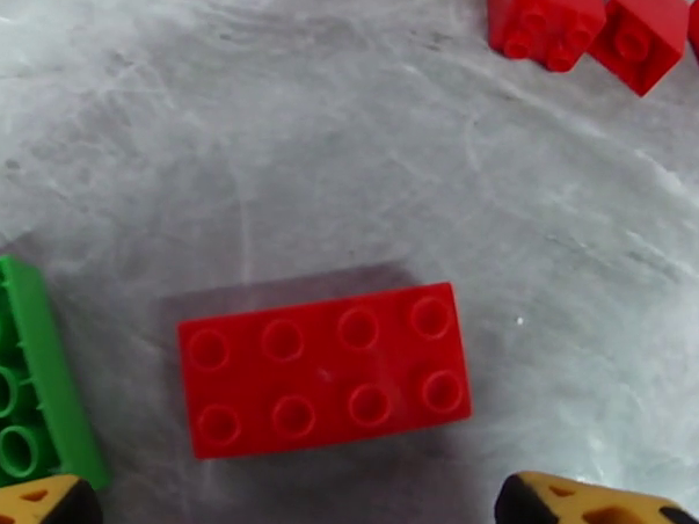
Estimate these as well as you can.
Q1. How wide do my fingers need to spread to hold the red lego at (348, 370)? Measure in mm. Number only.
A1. 30

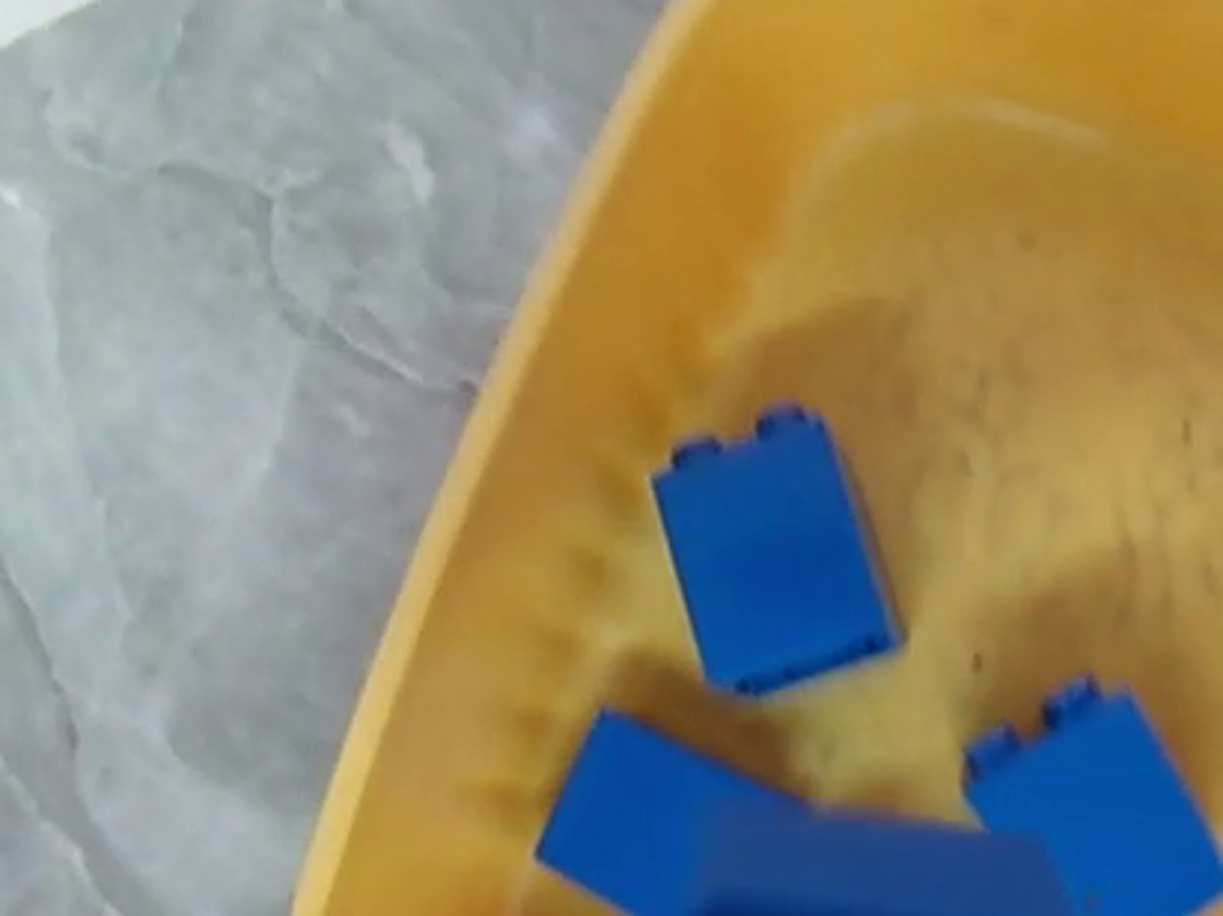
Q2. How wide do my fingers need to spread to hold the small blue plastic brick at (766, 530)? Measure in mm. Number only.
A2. 32

